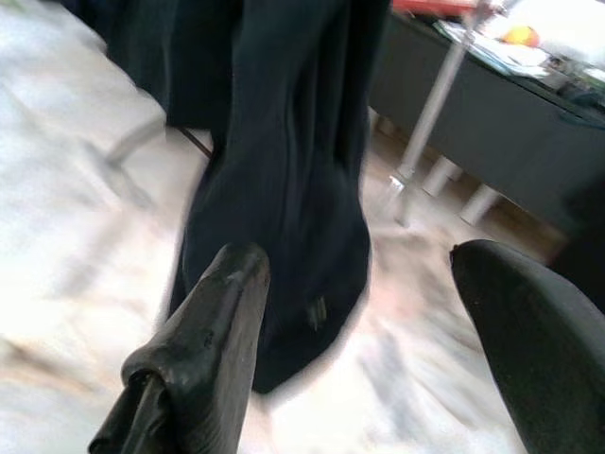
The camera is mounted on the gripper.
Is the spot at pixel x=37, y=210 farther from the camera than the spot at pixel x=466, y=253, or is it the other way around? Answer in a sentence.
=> The spot at pixel x=37, y=210 is the more distant one.
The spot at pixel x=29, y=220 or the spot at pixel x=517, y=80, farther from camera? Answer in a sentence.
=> I think the spot at pixel x=517, y=80.
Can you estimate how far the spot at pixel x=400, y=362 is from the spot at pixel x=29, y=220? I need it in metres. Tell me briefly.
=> Somewhere around 0.956 meters.
